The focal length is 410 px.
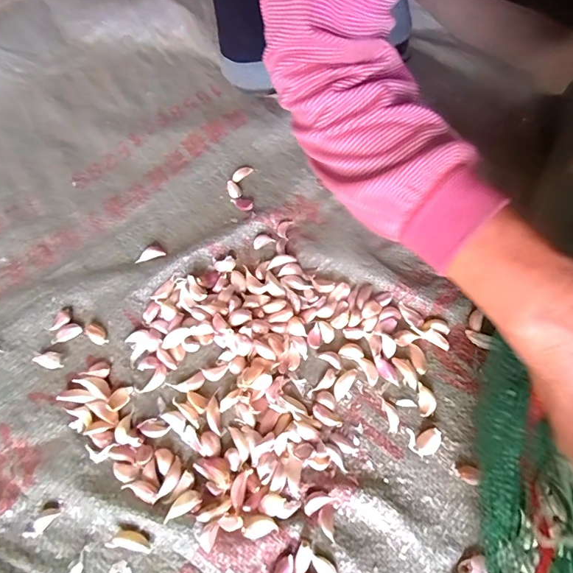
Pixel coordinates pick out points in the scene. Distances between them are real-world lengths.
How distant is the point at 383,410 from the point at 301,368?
0.08 meters

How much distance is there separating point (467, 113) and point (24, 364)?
20.96 inches

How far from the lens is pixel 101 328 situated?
386 mm

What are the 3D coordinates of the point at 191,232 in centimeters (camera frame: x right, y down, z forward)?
(-9.4, -5.6, 42.2)

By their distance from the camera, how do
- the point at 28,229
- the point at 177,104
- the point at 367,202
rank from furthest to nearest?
the point at 177,104, the point at 28,229, the point at 367,202

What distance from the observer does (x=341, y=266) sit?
1.274 ft

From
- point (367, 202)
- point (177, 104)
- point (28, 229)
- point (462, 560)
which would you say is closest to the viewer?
point (367, 202)

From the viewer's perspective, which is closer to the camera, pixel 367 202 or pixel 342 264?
pixel 367 202

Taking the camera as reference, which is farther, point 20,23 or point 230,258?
point 20,23

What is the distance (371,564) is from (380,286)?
0.21 meters

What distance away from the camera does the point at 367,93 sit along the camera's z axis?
0.786 ft

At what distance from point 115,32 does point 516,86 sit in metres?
0.51

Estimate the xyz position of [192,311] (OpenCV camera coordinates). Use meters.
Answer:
(-0.082, 0.020, 0.377)

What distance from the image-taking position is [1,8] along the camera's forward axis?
0.59 metres

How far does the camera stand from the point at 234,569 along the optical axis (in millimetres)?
310

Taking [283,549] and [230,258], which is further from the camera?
[230,258]

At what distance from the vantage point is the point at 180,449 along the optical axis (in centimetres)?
35.0

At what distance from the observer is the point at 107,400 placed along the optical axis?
1.192 feet

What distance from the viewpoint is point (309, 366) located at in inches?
14.40

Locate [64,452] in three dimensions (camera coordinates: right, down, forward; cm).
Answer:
(-17.3, 12.8, 35.1)

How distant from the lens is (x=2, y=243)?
42.9 cm

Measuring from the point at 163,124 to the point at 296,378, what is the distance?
0.32 m

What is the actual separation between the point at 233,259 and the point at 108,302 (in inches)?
4.74
